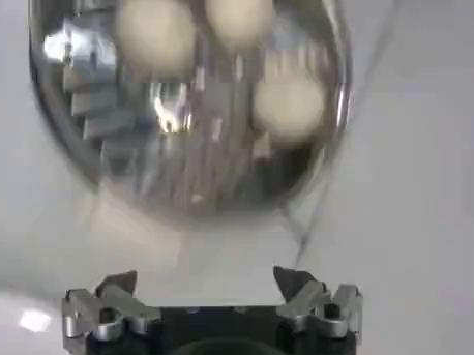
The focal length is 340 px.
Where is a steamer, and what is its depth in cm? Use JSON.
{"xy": [66, 114], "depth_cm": 29.3}
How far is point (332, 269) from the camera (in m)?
0.507
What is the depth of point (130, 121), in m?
0.322
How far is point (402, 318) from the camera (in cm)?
38.8
